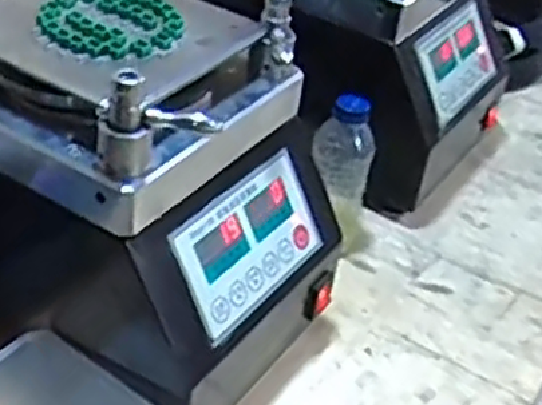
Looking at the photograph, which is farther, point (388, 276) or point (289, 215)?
point (388, 276)

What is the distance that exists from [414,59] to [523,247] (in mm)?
240

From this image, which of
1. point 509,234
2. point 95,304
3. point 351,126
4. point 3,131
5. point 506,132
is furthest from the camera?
point 506,132

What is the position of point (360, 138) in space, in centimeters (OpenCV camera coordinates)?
(8.3, -6.0, 83.8)

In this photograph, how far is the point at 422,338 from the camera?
0.82 m

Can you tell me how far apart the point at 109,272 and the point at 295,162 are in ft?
0.56

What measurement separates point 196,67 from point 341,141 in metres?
0.24

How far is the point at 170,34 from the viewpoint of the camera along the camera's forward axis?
634 millimetres

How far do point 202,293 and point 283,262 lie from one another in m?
0.09

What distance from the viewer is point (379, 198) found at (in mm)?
967

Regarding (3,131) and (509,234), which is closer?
(3,131)

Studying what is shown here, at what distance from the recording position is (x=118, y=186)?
551mm

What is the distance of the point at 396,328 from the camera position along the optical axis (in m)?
0.83

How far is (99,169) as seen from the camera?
1.838 feet

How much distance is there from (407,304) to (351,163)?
145 mm

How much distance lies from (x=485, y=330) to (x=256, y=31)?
1.209 ft

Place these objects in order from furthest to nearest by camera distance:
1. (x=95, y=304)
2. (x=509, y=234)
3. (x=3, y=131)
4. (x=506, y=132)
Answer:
(x=506, y=132) → (x=509, y=234) → (x=95, y=304) → (x=3, y=131)

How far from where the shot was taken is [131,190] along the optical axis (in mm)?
549

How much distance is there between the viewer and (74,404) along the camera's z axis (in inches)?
26.24

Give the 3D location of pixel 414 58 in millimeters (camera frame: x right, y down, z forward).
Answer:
(141, -143, 888)

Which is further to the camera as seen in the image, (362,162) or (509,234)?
(509,234)

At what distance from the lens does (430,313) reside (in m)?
0.85

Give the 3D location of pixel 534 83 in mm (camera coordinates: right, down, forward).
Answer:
(372, -169, 1282)
